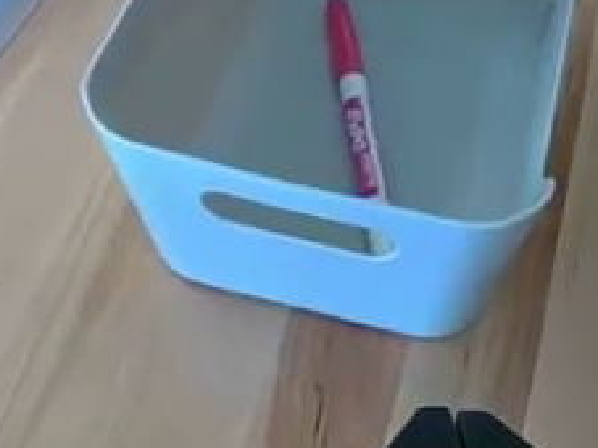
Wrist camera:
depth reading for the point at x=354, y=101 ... 34.5 cm
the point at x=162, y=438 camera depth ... 27.6 cm
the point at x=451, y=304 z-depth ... 26.8 cm
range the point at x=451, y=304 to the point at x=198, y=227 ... 8.3 cm
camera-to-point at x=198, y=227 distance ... 27.0 cm
